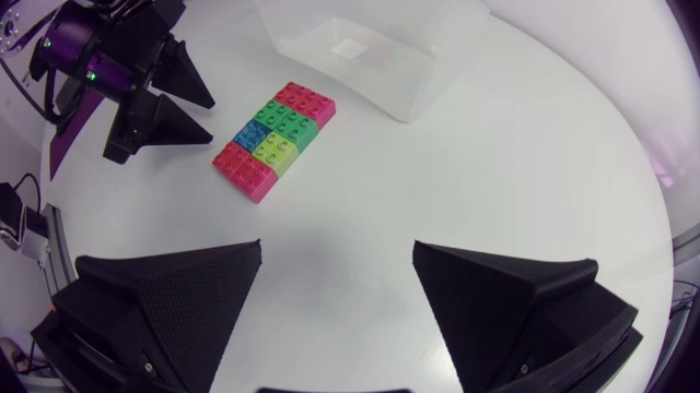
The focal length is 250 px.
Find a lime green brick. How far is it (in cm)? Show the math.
Pixel: (276, 152)
Opposite edges: (266, 165), (288, 140)
Span in the image = sqrt((288 - 266)**2 + (165 - 140)**2) = 33 px
Actual span ~ 3.1 cm
Depth = focal length * actual span / span in the image = 250 * 3.1 / 33 = 23.5 cm
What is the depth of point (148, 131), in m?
0.170
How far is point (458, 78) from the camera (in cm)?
28.2
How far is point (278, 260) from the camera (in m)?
0.201
